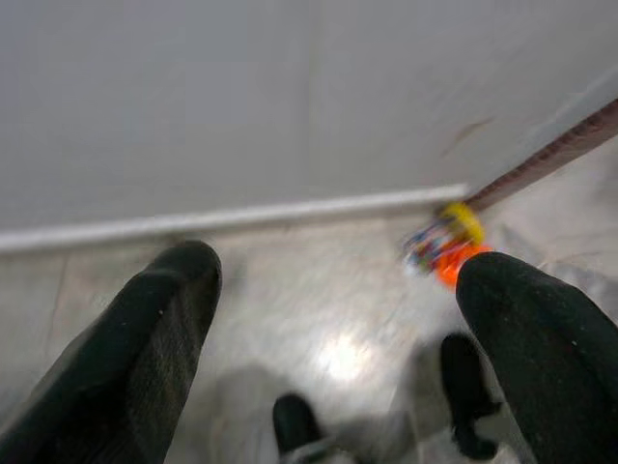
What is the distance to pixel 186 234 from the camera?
0.644m

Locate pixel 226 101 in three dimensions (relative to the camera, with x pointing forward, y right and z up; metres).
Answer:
(0.315, -0.070, 0.104)

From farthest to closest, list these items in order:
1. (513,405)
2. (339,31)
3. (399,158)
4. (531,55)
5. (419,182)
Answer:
(419,182) → (399,158) → (531,55) → (339,31) → (513,405)

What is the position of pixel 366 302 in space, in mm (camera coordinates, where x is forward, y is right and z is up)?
(681, 91, -123)

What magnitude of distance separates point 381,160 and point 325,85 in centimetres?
18.7

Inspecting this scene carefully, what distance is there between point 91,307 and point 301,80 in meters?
0.558

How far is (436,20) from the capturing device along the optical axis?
25.7 cm

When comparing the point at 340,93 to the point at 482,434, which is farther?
the point at 482,434

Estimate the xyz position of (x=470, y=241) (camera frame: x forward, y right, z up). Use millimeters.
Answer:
(672, 267, -18)

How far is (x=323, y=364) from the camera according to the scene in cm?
65.5

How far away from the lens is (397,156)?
47.5cm

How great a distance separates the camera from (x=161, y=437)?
70mm

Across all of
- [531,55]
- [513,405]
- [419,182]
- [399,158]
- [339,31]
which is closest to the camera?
[513,405]

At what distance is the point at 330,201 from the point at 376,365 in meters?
0.286

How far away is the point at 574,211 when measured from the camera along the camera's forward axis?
29.67 inches

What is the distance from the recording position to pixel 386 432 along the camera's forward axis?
639mm

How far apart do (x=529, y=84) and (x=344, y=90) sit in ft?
0.567

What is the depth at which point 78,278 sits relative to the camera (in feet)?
2.163

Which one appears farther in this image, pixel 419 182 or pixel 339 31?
pixel 419 182

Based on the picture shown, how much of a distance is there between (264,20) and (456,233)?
55.7 centimetres

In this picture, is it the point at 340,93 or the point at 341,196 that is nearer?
the point at 340,93

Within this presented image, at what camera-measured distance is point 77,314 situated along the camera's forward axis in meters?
0.648

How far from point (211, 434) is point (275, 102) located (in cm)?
53.6
